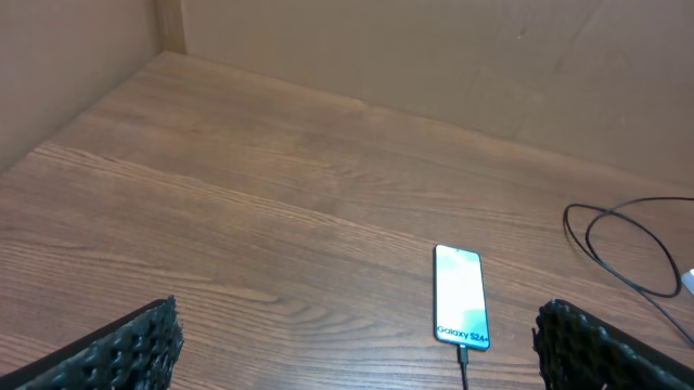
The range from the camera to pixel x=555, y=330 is 8.8 cm.
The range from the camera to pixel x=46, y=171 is 54.6 cm.
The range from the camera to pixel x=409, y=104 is 83.6 cm.
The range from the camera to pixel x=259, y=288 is 47.7 cm.
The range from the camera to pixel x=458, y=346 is 47.0 cm.
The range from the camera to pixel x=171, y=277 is 46.5 cm.
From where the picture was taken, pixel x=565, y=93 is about 75.8 cm away.
